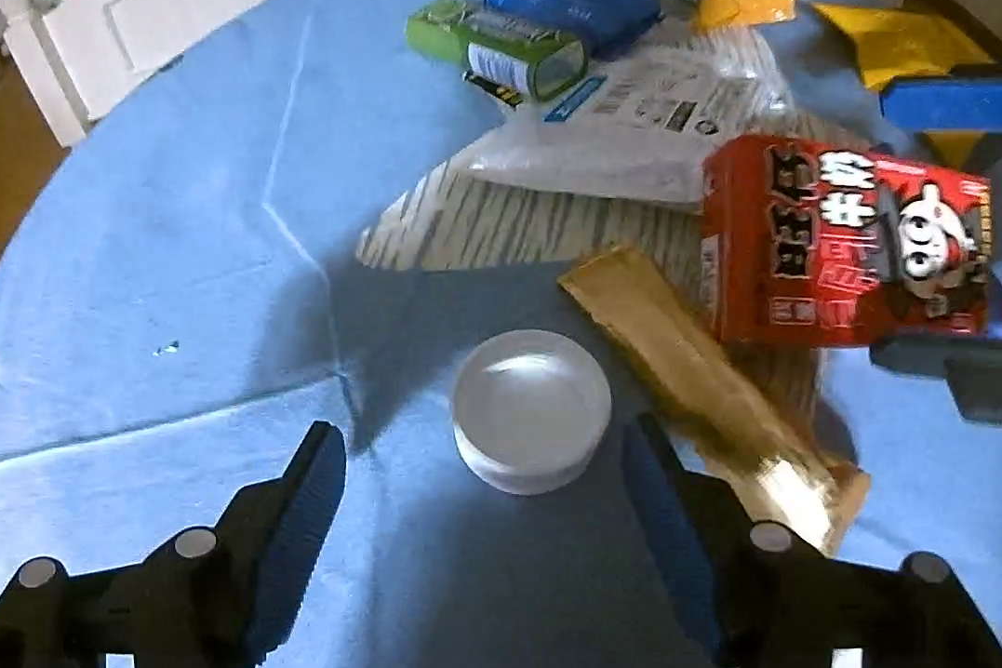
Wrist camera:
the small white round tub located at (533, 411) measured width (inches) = 1.4
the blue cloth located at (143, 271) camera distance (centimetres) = 16.7
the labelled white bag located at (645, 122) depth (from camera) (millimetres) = 175
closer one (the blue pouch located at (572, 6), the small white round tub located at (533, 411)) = small white round tub
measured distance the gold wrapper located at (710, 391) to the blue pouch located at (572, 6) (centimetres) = 17.0
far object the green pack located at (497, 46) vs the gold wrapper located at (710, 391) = green pack
